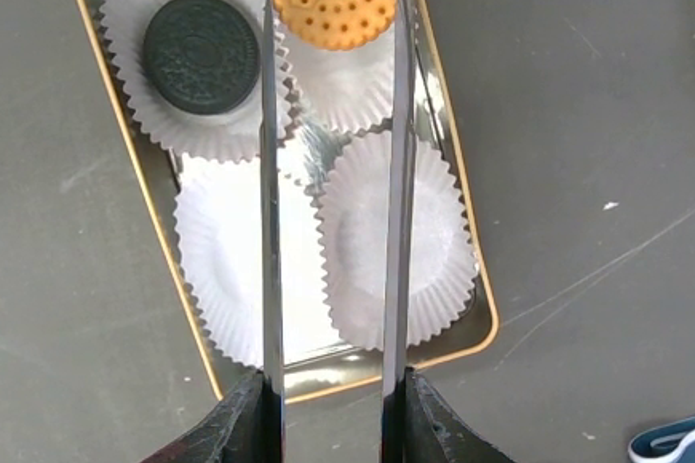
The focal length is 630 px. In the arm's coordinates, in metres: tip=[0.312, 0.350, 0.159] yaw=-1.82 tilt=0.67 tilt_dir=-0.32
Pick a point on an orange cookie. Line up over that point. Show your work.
Orange cookie: at (323, 2)
Where the gripper would land: (326, 296)
Offset right in the picture ≈ -0.002 m
Offset up in the picture ≈ 0.106 m
Picture right, in the arm's axes = (cos(yaw), sin(yaw)) = (cos(-1.82), sin(-1.82)) = (-0.247, -0.969)
Picture up, in the arm's axes = (-sin(yaw), cos(yaw)) = (0.969, -0.247)
Move = offset right · picture right + offset up · picture up = -0.002 · (-0.247, -0.969) + 0.106 · (0.969, -0.247) = (0.103, -0.024) m
New position = tip + move = (0.312, 0.350) + (0.103, -0.024) = (0.415, 0.326) m
Distance to move = √(0.103² + (-0.024)²) = 0.106 m
Lined up to begin with (within 0.02 m)? 0.106 ≥ 0.02, so no
